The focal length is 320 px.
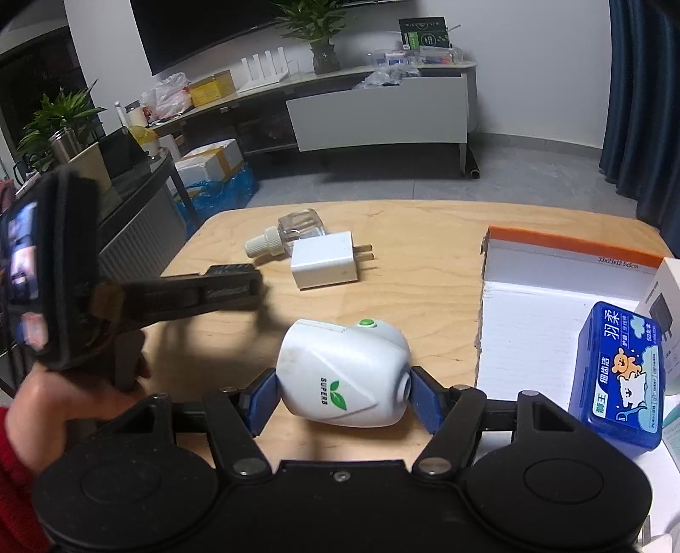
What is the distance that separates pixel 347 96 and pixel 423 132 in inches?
10.63

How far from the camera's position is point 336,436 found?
0.17 metres

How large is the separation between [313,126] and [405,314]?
3.146 ft

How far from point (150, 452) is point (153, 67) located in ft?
6.30

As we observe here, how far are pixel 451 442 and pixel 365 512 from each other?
0.095 ft

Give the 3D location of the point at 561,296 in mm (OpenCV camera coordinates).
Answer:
(160, -2, 191)

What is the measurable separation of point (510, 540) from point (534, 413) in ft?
0.17

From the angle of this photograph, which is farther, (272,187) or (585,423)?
(272,187)

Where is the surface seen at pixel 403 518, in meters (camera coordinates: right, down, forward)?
(0.010, 0.037, 0.043)

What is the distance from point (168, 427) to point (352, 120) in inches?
41.35

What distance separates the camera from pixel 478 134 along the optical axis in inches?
48.21

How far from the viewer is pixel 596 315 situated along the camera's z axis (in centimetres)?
14.1

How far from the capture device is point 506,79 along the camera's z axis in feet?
3.19

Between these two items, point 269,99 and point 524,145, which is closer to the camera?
point 269,99

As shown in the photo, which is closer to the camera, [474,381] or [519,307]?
[474,381]

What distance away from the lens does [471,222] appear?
27.2 cm

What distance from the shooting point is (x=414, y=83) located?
77.4 centimetres

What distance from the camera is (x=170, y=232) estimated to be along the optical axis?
23.27 inches

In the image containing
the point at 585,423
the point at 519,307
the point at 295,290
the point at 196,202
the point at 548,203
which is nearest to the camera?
the point at 585,423

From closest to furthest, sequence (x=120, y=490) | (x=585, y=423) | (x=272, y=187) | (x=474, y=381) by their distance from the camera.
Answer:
(x=120, y=490)
(x=585, y=423)
(x=474, y=381)
(x=272, y=187)

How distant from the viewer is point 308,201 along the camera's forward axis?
112.3cm

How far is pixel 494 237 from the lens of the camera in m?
0.19

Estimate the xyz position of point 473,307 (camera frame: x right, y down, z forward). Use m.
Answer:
(0.091, 0.006, 0.207)
